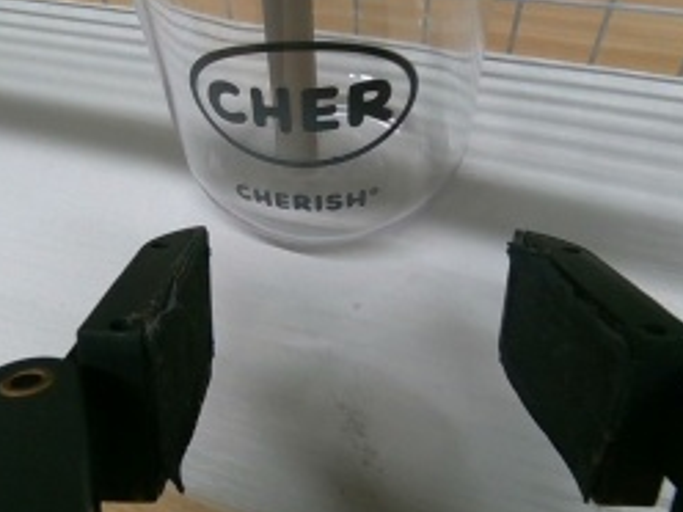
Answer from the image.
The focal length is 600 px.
What is the distance between the camera and pixel (436, 309)? I need it in centimetres. Roughly is fine.
Roughly 14 centimetres

Say the depth of pixel (287, 273). I need it in centimetres. Roughly is fine.
Roughly 14 centimetres

Depth estimate for pixel (425, 334), please. I need it in centimetres. Roughly is fine.
Roughly 13 centimetres

Checking: how far is pixel (389, 389) from my camera right now? I need it in centimetres. Roughly is fine.
Roughly 12 centimetres

How far away from the viewer does pixel (574, 447) sit? I need it in centimetres. Roughly is fine.
Roughly 8 centimetres

